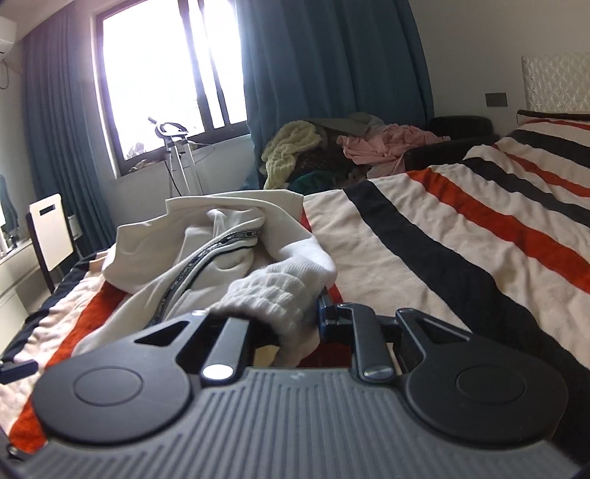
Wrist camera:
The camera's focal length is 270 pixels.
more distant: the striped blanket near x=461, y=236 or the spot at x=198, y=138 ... The spot at x=198, y=138
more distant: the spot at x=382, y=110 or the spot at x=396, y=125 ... The spot at x=382, y=110
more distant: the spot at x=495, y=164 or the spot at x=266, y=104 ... The spot at x=266, y=104
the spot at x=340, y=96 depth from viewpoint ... 6 ft
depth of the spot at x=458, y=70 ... 5 ft
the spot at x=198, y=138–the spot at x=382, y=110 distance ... 4 ft
